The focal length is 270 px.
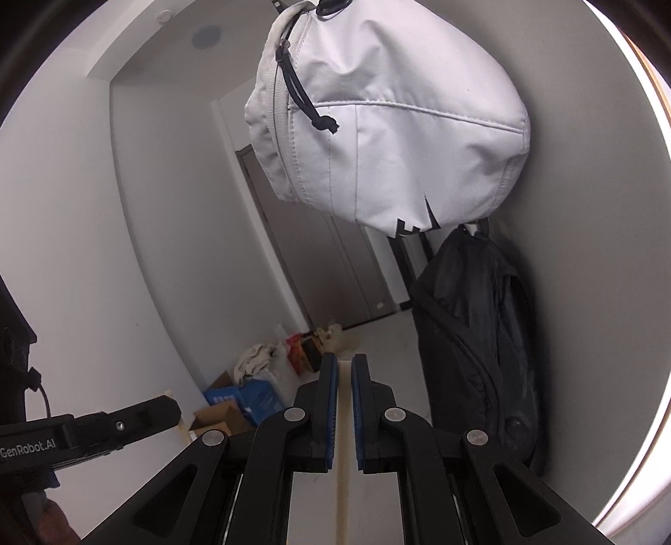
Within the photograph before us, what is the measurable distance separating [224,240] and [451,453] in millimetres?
2050

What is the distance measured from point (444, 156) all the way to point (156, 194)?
67.38 inches

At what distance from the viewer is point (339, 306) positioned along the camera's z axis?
97.18 inches

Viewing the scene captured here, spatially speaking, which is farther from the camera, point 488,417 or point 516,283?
point 516,283

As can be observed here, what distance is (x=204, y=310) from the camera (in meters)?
1.450

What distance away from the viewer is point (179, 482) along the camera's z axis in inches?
1.74

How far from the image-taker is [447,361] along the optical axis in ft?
0.760

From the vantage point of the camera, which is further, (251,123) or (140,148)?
(140,148)

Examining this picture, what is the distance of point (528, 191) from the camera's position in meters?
0.179

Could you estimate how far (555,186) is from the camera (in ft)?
0.444

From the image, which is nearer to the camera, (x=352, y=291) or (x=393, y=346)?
(x=393, y=346)

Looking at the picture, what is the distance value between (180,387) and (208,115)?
8.044 feet

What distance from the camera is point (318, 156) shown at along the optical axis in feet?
0.568

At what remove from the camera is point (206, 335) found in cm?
138.6

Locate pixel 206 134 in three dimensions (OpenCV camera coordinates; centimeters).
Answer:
(-119.8, -130.0, 203.2)

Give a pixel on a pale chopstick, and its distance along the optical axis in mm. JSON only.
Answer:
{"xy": [341, 489], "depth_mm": 99}

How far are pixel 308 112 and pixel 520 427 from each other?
33.8 cm

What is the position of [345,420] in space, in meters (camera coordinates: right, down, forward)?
(0.004, 0.070, 0.112)
